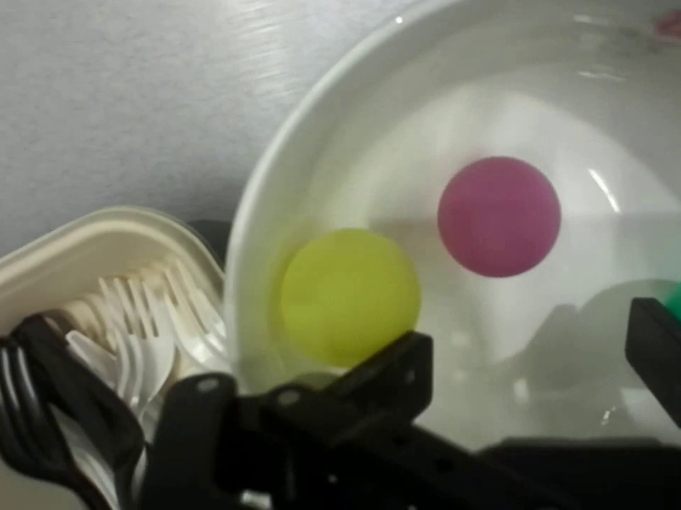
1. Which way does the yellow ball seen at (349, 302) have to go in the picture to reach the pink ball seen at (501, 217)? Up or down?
up
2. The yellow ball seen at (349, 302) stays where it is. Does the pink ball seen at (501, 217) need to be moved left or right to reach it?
left
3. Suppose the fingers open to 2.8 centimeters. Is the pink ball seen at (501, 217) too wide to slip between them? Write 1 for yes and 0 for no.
1
